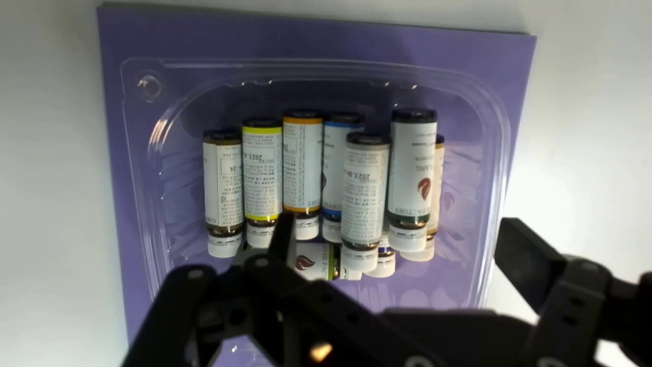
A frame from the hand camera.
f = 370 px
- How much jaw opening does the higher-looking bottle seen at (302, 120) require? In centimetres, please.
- 2.3 cm
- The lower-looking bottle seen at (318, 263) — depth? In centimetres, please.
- 23.6 cm
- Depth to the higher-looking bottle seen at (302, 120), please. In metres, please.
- 0.211 m
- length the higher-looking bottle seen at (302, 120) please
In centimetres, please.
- 8.0 cm
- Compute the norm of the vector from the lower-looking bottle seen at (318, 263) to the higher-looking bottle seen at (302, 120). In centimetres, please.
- 9.0 cm
